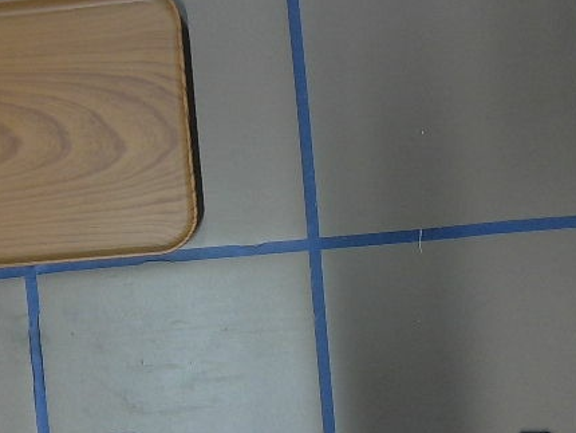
Could you check if the surface at [427, 114] is closer to the camera than 0.9 metres? Return a boolean.
Answer: true
What's the distance from my viewpoint to the surface at [137, 52]? Use m. Reply in plain English.
Answer: It's about 0.518 metres away.
The surface at [490, 77] is how far from the camera? Use m. Reply in plain English.
Answer: I'd say 0.510 metres.
How far into the scene is the surface at [71, 94], counting from the camera? Use m. Reply in plain English.
Answer: It's about 0.520 metres away.
For this image, determine the depth of the surface at [224, 109]. Use m. Reply in plain English.
Answer: About 0.517 metres.
